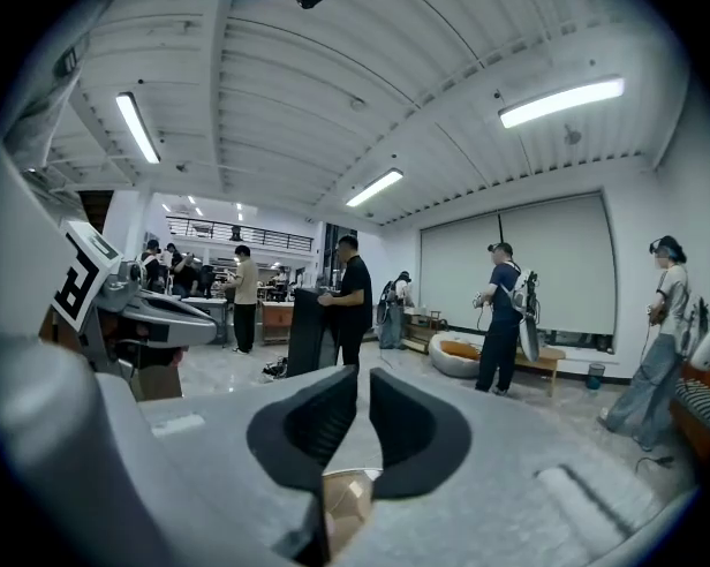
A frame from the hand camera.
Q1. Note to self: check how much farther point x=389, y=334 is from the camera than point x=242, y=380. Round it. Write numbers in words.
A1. one hundred sixty-nine centimetres

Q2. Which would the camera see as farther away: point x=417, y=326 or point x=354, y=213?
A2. point x=354, y=213

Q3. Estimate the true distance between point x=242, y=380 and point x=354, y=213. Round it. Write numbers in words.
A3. three hundred ninety-four centimetres

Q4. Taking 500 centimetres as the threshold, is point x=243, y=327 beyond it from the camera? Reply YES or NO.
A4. NO

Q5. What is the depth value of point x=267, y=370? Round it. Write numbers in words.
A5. one hundred ninety-six centimetres

